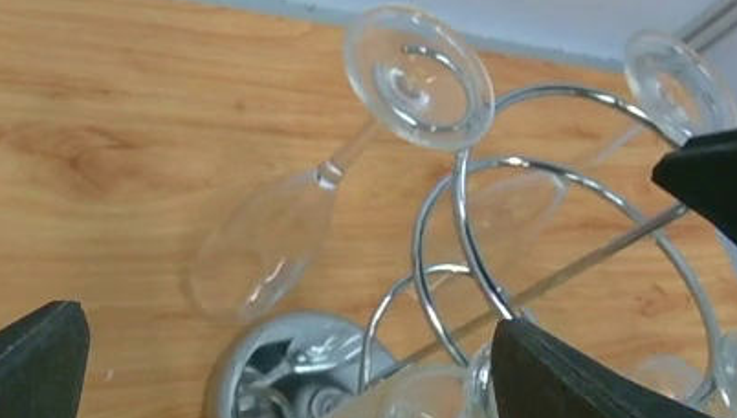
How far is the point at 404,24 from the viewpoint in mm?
328

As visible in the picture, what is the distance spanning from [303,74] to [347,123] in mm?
54

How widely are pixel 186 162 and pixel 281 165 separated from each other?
7.7 centimetres

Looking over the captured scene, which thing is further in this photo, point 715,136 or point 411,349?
point 411,349

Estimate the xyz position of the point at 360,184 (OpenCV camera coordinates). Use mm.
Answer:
(-8, -19, 619)

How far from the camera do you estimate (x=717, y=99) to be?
396mm

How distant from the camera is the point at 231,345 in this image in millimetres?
476

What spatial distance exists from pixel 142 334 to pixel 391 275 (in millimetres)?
202

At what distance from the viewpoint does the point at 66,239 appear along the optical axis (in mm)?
460

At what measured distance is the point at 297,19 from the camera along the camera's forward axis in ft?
2.224

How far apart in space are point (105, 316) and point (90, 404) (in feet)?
0.176

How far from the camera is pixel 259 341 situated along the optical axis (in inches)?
18.79

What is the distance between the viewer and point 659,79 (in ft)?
1.247

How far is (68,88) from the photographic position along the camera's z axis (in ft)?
1.675

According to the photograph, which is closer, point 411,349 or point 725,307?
point 411,349

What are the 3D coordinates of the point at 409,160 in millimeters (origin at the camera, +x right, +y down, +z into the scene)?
(32, -40, 665)

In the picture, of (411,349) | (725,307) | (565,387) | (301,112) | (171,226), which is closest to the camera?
(565,387)

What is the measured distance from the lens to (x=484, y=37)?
82.3 cm

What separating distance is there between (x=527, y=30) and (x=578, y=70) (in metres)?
0.081

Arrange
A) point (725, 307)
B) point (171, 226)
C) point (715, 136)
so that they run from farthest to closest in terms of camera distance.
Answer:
point (725, 307) → point (171, 226) → point (715, 136)

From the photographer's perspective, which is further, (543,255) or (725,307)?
(725,307)

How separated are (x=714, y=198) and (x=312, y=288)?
0.303 metres

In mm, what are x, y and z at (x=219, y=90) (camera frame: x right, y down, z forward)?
(-113, -88, 584)
